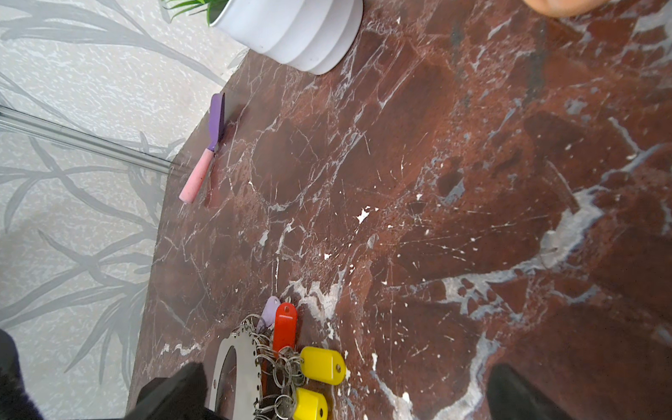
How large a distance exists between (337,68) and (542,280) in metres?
0.264

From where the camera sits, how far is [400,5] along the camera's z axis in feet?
0.840

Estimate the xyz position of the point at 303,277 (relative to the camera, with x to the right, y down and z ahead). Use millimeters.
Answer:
(-30, 60, 272)

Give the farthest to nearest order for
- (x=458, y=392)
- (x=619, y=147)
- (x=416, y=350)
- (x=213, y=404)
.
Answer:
(x=213, y=404) > (x=416, y=350) > (x=458, y=392) > (x=619, y=147)

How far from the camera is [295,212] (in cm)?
30.7

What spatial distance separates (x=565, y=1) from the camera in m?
0.139

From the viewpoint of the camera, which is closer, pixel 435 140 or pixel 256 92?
pixel 435 140

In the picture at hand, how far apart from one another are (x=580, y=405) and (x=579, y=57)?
155 millimetres

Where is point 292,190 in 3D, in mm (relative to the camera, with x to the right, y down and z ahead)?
(-48, -20, 321)

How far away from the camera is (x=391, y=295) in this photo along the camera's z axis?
19.7 cm

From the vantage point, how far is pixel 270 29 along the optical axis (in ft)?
0.840

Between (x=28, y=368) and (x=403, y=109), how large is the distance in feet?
2.872

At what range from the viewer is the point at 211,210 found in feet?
1.641

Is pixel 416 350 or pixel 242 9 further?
pixel 242 9

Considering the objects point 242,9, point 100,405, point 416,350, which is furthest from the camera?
point 100,405

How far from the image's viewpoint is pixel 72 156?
2.492ft

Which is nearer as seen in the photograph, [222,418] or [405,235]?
[405,235]

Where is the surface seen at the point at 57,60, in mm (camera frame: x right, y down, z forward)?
(-550, -278, 583)

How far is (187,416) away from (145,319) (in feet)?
2.348

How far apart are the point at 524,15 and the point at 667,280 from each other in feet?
0.498

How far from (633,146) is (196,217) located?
58.5 cm

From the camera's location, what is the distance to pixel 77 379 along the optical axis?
0.647 m

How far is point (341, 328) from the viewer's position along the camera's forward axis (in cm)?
22.3
